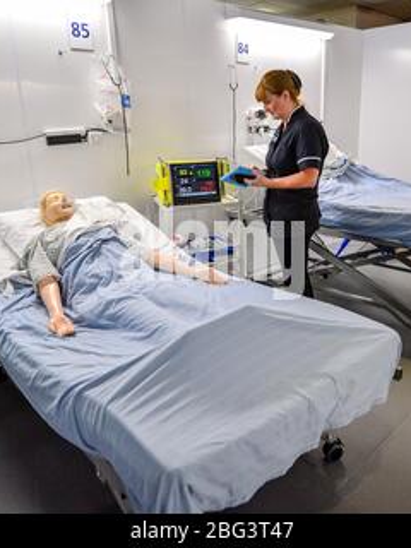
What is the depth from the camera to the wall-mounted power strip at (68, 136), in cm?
264.5
